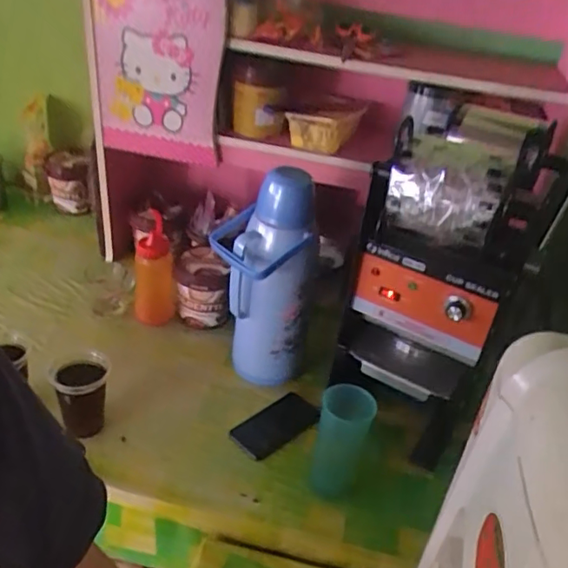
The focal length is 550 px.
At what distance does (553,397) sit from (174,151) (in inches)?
35.23

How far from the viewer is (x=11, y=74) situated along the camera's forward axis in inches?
56.04

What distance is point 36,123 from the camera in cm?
144.4

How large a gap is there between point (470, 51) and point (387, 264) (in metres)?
0.507

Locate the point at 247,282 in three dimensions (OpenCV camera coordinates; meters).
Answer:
(-0.062, -0.002, 0.924)

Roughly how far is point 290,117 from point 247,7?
206 mm

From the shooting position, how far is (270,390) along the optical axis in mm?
1025

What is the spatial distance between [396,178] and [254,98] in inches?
18.39

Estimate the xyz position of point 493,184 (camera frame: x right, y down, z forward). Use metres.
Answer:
(0.240, -0.114, 0.635)

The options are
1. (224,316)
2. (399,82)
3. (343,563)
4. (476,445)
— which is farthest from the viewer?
(224,316)

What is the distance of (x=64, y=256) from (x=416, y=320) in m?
0.834

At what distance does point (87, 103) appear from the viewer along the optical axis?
1369mm

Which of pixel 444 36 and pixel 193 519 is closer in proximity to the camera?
pixel 193 519

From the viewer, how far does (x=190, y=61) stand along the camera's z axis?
1.014 m

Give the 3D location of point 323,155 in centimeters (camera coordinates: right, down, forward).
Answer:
(7.7, -24.9, 107.9)

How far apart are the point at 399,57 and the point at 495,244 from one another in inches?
16.99

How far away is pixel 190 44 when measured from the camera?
3.257ft

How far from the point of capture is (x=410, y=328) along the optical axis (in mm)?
834

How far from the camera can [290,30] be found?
3.329ft

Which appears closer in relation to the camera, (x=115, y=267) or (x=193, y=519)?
(x=193, y=519)

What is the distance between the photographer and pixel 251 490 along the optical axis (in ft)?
2.754

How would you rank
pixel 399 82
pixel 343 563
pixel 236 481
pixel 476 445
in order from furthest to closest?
pixel 399 82, pixel 236 481, pixel 343 563, pixel 476 445

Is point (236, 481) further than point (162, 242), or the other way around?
point (162, 242)
